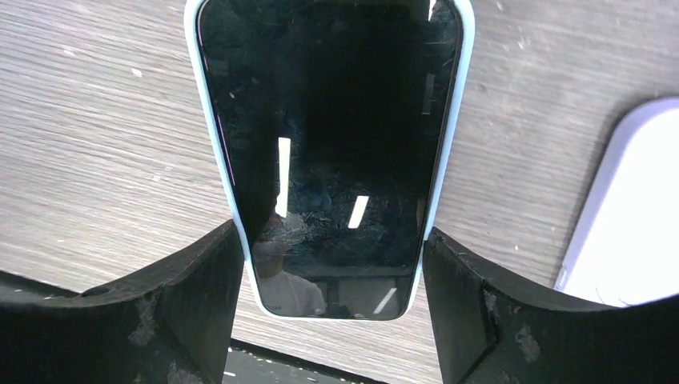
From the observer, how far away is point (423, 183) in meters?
0.118

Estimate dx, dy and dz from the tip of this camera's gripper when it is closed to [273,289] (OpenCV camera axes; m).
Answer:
(-0.027, 0.026, 0.003)

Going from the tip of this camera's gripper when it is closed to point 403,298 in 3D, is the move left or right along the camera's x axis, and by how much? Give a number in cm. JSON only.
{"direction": "right", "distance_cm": 3.1}

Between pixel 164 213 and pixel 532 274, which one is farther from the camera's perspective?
pixel 164 213

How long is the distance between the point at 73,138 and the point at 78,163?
16 millimetres

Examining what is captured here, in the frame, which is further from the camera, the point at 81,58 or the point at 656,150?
the point at 81,58

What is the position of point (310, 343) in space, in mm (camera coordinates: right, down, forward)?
(-21, 102, 235)

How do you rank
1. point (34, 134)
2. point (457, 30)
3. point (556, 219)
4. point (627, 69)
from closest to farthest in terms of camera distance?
point (457, 30) → point (627, 69) → point (556, 219) → point (34, 134)

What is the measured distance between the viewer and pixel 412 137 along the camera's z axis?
4.25 inches

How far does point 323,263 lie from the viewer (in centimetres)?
14.3

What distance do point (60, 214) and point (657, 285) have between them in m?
0.331

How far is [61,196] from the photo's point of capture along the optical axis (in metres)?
0.209

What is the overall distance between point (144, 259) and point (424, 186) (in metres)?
0.193

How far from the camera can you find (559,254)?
174 mm

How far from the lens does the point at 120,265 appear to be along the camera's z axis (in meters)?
0.229

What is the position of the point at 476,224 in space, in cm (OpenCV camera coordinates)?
(6.8, 1.6, 17.3)

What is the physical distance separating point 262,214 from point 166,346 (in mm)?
59

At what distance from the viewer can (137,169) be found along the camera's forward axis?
0.625 ft

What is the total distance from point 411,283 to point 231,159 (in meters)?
0.092

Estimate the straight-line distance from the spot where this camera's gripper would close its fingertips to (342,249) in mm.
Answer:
13

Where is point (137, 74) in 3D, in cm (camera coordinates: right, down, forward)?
(-9.8, -5.7, 16.4)

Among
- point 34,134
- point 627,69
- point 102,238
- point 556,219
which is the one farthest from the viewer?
point 102,238

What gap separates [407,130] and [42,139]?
205 mm

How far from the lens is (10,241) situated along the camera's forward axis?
23.6 cm

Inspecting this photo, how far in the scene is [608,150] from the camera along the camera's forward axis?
0.143 metres

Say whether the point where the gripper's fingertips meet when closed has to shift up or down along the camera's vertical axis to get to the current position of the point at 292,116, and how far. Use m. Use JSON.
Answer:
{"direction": "up", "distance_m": 0.040}

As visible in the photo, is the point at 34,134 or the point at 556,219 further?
the point at 34,134
